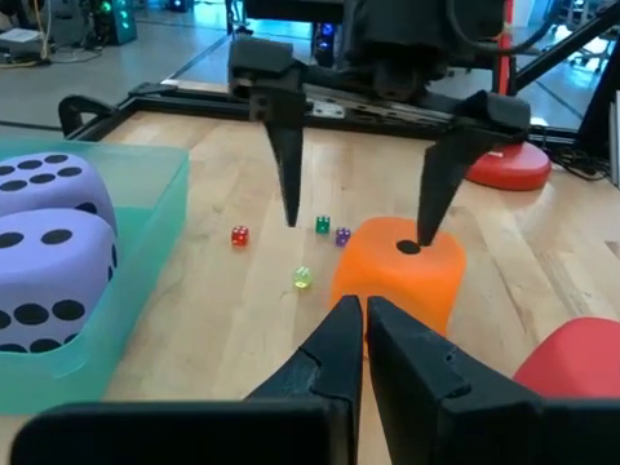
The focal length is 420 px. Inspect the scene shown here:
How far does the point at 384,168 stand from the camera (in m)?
0.57

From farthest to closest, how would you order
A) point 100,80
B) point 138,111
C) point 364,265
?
1. point 100,80
2. point 138,111
3. point 364,265

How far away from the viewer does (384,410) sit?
9.0cm

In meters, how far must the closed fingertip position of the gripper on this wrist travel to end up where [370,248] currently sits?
0.17

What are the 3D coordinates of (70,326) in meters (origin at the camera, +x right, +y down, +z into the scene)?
(-0.144, 0.056, 0.254)

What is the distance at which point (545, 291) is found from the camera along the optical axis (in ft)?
1.24

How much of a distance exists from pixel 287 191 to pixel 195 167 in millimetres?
317

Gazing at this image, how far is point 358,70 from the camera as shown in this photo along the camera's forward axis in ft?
0.79

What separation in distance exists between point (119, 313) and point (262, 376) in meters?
0.10

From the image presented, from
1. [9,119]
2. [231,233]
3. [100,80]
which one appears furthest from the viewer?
[100,80]

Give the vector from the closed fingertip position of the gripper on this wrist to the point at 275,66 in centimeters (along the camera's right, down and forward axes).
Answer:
(-3.2, -11.0, 11.7)

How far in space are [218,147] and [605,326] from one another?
48.9 centimetres

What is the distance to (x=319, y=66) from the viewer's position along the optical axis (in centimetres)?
24.5

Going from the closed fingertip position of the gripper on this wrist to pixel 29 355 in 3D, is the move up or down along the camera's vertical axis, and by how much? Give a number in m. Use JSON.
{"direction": "down", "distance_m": 0.042}

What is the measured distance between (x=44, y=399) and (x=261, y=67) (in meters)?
0.22

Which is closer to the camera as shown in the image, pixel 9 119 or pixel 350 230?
pixel 350 230

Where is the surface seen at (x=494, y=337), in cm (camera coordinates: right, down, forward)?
(14.7, 8.4, 32.6)

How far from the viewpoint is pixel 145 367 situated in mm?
284

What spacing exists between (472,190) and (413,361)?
1.656 ft

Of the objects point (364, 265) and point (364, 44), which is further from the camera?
point (364, 265)

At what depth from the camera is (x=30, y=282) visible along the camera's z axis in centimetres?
23.2

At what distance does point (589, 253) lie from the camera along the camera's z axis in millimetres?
432

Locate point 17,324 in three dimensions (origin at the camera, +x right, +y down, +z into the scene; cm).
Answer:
(-16.6, 5.3, 24.1)

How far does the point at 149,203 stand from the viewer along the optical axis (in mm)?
435

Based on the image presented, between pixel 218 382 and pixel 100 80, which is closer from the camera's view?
pixel 218 382

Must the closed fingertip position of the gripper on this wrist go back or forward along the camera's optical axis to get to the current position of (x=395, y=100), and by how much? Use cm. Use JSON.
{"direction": "forward", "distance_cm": 13.9}

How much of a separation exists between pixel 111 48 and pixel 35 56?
70.7cm
